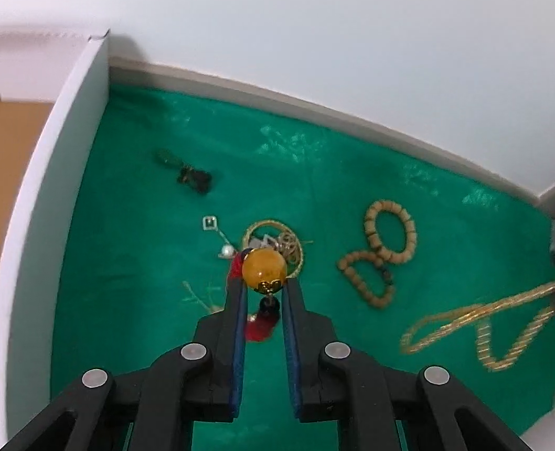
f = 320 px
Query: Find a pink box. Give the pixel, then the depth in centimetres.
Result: Not in view.
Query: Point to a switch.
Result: Switch not found.
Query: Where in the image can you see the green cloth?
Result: (139,277)
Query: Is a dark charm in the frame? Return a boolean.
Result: True
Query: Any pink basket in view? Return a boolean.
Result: False
